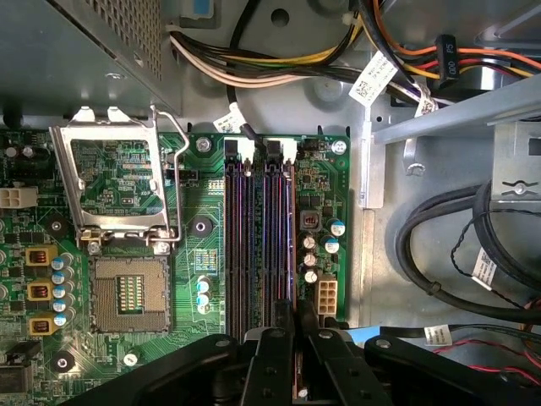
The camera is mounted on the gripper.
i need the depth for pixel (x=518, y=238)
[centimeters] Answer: 20.3 cm.
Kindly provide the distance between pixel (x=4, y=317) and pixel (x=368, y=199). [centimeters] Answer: 20.8 cm.
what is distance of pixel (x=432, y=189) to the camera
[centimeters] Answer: 20.1 cm.
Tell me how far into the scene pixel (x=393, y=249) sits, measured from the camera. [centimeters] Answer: 20.3 cm.
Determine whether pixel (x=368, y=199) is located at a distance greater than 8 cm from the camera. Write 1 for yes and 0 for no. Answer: 1
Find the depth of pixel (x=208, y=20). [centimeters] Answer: 17.9 cm.
